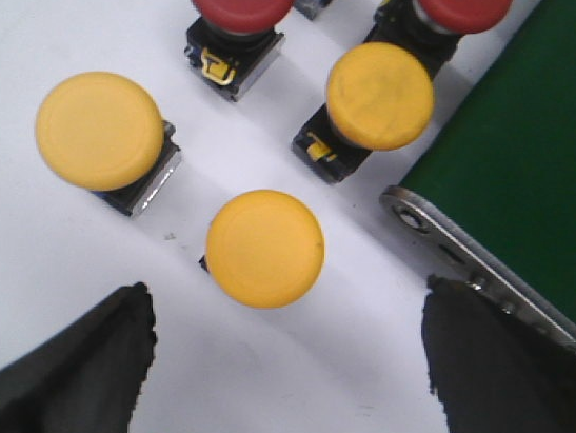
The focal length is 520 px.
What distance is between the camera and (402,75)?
6.92 inches

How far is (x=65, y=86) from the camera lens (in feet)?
0.527

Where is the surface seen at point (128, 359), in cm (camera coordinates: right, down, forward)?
(-3.3, 3.0, 10.8)

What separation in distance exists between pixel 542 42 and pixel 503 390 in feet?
0.505

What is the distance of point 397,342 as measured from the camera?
0.243 meters

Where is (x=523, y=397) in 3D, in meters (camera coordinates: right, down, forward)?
(0.035, 0.027, 0.079)

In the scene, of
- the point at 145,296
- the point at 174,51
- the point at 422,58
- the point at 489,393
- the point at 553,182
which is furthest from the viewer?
the point at 174,51

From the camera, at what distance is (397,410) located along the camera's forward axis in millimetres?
240

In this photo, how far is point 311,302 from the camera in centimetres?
23.9

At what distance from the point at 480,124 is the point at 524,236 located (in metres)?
0.042

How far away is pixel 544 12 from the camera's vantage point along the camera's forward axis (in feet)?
0.648

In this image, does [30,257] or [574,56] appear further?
[30,257]

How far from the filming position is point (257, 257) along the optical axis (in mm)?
162

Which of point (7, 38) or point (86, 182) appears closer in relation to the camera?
point (86, 182)

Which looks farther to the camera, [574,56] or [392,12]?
[392,12]

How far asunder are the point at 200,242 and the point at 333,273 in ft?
0.206

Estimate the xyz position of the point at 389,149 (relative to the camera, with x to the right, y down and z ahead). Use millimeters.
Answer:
(35, -23, 177)

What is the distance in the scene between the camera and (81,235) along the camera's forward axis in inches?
8.94

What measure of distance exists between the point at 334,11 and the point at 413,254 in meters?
0.126

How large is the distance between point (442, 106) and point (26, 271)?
0.677 ft

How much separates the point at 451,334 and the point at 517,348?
0.025 m

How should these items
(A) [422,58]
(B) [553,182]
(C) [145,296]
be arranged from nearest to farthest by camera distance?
(C) [145,296]
(B) [553,182]
(A) [422,58]

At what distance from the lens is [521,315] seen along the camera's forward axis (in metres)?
0.191
